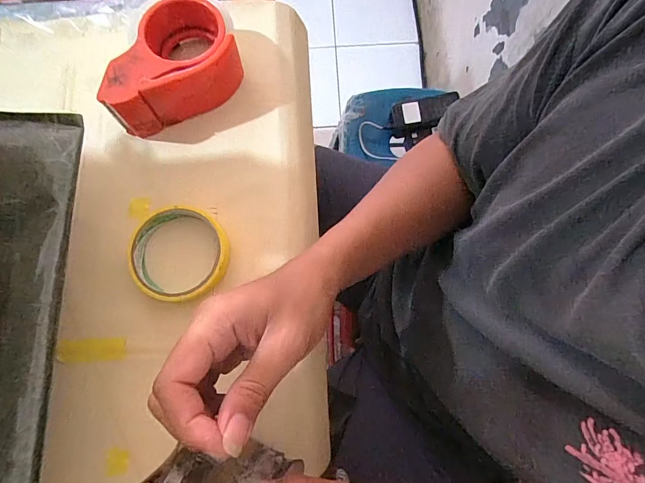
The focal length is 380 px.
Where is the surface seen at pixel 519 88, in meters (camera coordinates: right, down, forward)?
(0.144, -0.112, 0.282)

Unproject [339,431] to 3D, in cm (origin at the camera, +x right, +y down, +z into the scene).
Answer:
(2.3, 25.3, 51.1)

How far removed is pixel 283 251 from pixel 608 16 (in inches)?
11.24

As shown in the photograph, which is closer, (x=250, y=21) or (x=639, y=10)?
(x=639, y=10)

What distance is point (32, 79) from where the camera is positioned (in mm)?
417

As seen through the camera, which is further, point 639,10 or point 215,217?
point 215,217

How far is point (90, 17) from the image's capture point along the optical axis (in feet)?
1.42

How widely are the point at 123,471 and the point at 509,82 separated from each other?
1.501ft

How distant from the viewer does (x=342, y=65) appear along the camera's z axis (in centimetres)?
137.9

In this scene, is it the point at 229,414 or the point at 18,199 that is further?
the point at 18,199

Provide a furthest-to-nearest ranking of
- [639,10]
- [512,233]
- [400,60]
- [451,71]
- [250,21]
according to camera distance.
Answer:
[400,60], [451,71], [250,21], [512,233], [639,10]

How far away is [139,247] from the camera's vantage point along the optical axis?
36.0 centimetres

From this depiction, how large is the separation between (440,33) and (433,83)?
13.8 cm

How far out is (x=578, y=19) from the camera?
23.2 cm

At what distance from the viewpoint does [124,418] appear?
34.7cm

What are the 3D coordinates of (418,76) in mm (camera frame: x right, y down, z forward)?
(324, -557, 1293)

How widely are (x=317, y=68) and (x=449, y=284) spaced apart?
128.4cm

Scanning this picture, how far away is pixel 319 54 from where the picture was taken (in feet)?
4.50

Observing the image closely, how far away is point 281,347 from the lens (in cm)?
23.8

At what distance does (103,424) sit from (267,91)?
1.170 feet

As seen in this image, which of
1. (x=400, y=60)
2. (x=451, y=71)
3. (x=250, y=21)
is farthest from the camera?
(x=400, y=60)

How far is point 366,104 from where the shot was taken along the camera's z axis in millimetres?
762

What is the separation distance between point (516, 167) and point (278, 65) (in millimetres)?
272
